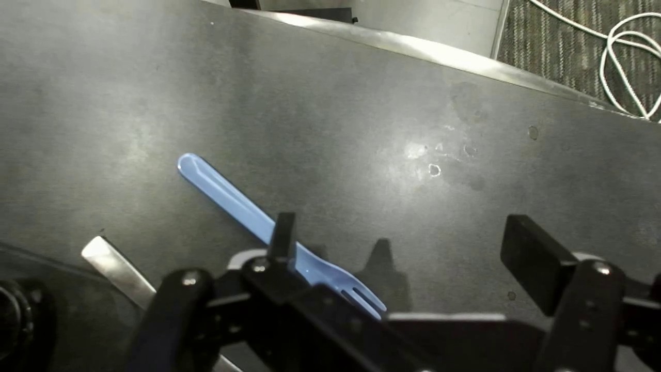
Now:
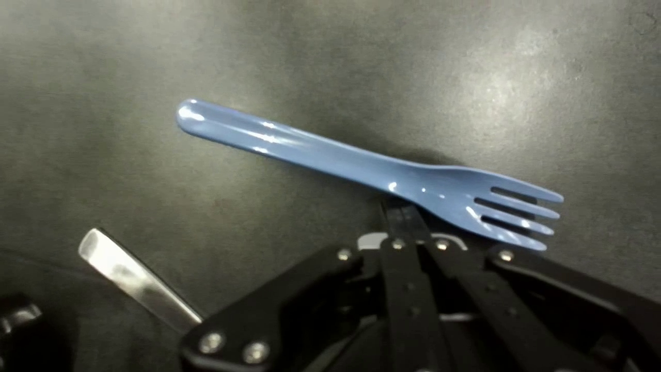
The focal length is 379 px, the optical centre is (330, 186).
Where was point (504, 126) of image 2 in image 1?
[394, 198]
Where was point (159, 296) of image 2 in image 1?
[143, 291]
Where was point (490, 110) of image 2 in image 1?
[387, 187]
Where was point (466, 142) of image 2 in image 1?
[371, 204]
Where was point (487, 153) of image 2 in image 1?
[383, 213]
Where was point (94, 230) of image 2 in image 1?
[97, 237]
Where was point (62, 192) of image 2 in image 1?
[73, 206]
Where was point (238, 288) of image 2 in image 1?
hidden
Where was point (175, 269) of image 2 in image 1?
[159, 272]
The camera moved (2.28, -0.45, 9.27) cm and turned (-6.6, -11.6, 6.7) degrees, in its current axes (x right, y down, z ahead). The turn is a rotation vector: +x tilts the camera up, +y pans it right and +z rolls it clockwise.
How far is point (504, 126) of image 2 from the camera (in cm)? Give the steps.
Same point in image 1: (394, 198)
Lens distortion: small
Without the rotation = (394, 198) rotated by (6.6, 11.6, -6.7) degrees = (476, 141)
Shift in x = 476 − 504 = -28 px
Pixels from centre = 476 − 330 = 146 px
Depth = (focal length × move right − pixels from centre × move ahead) / shift = (379 × 2.28 − 146 × 9.27) / (-28) = (864.12 − 1353.42) / (-28) = -489.3 / (-28) = 17.5 cm
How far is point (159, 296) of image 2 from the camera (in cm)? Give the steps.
Same point in image 1: (143, 291)
Lens distortion: small
Without the rotation = (143, 291) rotated by (6.6, 11.6, -6.7) degrees = (244, 254)
Shift in x = 244 − 159 = 85 px
Pixels from centre = 244 − 330 = -86 px
Depth = (focal length × move right − pixels from centre × move ahead) / shift = (379 × 2.28 − (-86) × 9.27) / 85 = (864.12 − (-797.22)) / 85 = 1661.34 / 85 = 19.5 cm
